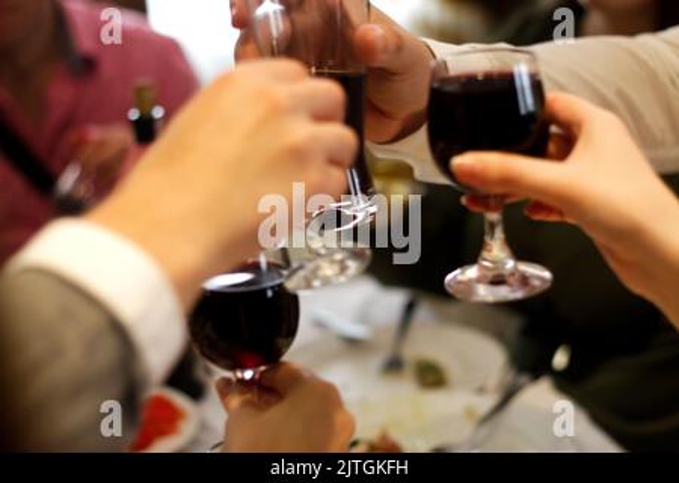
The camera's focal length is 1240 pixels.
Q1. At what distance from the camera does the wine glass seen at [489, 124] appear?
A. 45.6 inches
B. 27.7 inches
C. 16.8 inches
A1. B.

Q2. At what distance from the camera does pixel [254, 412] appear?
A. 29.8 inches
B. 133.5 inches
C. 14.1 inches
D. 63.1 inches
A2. A.

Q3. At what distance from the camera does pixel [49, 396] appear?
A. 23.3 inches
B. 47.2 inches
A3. A.

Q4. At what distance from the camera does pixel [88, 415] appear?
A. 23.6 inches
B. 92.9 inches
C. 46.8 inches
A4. A.

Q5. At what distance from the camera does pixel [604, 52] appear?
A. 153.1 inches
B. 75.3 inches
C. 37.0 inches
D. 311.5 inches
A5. C.

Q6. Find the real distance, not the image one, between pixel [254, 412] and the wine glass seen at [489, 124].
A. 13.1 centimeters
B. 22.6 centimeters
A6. B.

